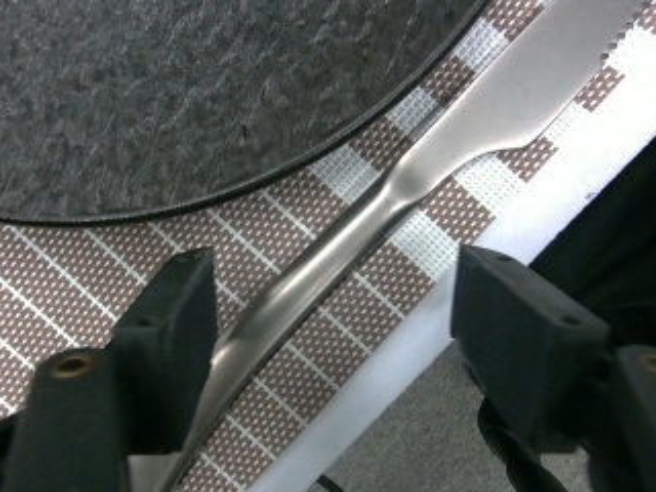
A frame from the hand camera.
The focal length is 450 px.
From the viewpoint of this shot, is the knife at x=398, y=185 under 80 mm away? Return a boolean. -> False
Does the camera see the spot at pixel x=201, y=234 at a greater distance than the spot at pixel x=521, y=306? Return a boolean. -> True
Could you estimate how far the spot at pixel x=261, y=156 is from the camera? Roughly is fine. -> 90 mm.
